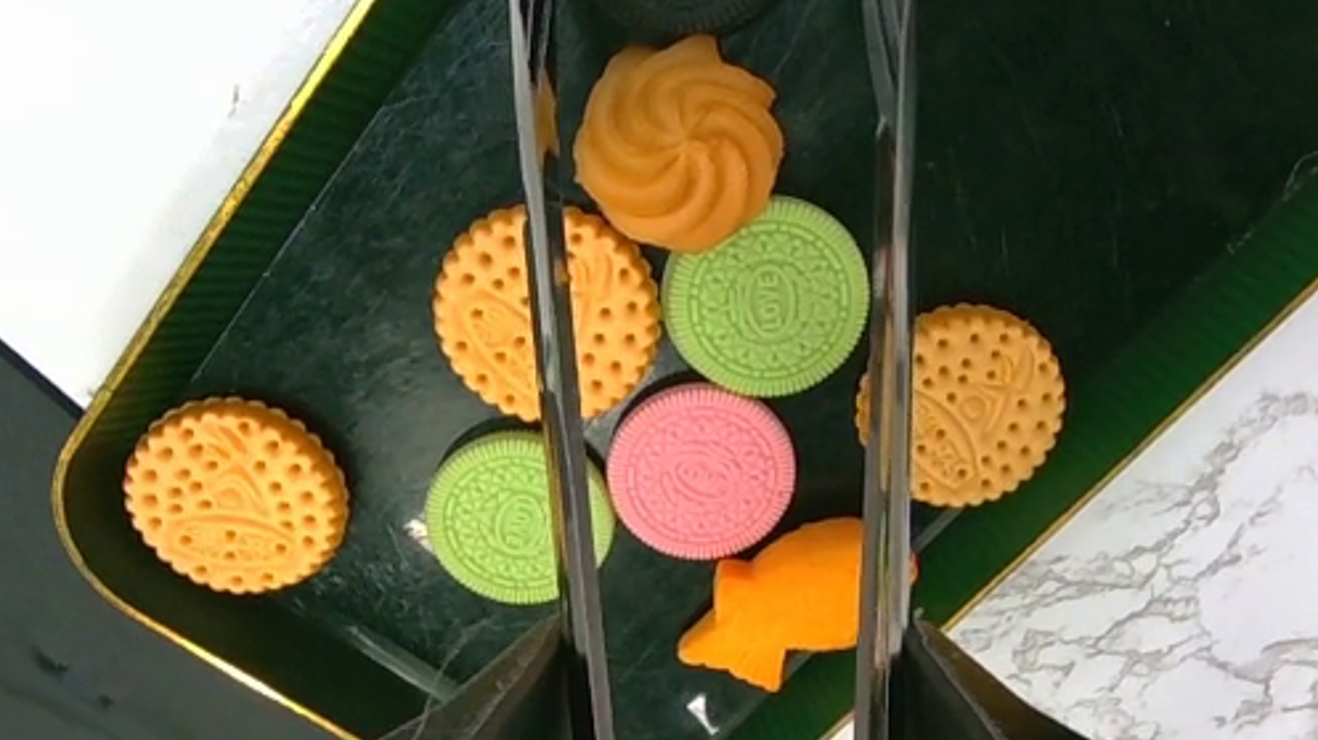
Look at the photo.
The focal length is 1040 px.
Query: To centre the dark green tray at x=1152, y=78 in the photo, should the camera be panned left or right?
Result: Right.
Query: If the robot turns its camera a little to the right, does the dark green tray at x=1152, y=78 move toward the middle of the view?
Result: Yes.
